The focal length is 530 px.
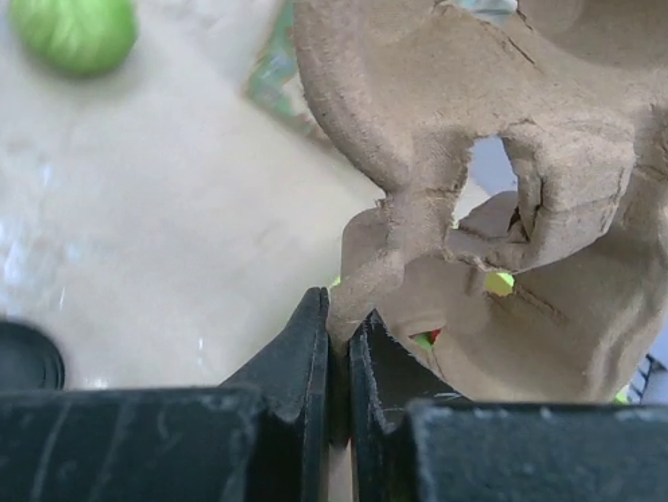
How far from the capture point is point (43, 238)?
43.1 centimetres

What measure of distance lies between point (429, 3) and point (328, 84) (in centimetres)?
3.5

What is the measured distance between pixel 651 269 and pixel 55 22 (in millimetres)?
467

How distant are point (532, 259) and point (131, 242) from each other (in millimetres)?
413

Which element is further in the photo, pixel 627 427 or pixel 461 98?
pixel 461 98

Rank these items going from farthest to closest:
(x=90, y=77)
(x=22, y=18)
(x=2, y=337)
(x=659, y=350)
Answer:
(x=659, y=350), (x=90, y=77), (x=22, y=18), (x=2, y=337)

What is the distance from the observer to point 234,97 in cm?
55.9

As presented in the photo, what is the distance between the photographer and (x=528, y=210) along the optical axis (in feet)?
0.331

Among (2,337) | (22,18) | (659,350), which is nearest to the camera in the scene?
(2,337)

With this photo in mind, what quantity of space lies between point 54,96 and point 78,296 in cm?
19.1

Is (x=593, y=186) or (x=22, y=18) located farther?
(x=22, y=18)

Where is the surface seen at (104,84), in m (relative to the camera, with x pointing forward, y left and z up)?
(0.503, 0.220, 0.160)

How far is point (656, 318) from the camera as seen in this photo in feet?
0.439

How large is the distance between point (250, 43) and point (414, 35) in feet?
1.779

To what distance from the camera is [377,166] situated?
92 millimetres

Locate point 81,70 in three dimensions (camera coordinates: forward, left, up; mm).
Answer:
(462, 222, 159)

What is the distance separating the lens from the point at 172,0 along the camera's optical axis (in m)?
0.573

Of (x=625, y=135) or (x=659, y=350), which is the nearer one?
(x=625, y=135)

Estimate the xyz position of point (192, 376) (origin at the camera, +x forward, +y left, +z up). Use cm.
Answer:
(44.0, 11.6, -10.3)

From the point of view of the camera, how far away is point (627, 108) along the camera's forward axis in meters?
0.101

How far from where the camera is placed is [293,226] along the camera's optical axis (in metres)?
0.531

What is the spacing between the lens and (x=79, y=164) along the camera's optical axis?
1.526ft

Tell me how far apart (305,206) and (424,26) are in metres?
0.446
